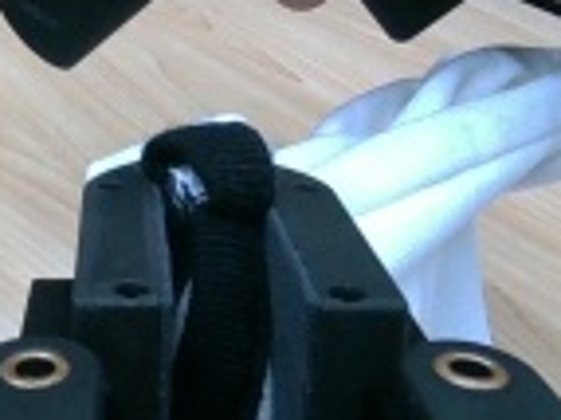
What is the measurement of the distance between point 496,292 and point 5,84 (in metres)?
0.25

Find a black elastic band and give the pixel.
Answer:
(229, 276)

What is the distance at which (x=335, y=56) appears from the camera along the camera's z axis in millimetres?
483

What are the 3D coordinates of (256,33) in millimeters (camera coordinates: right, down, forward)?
(-15, -102, 496)

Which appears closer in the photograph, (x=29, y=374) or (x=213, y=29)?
(x=29, y=374)

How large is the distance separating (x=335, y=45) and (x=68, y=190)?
0.665 feet

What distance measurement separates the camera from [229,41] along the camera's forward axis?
483mm

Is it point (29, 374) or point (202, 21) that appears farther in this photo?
point (202, 21)

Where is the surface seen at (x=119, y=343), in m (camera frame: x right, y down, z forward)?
(-0.014, 0.012, 0.073)

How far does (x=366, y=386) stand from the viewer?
0.255 feet

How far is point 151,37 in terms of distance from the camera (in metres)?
0.48

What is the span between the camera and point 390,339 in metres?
0.08

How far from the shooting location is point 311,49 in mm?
489

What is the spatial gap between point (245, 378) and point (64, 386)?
0.092 ft

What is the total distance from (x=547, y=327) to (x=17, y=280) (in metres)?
0.19

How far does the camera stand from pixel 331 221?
0.09m

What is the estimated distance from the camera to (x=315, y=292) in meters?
0.08
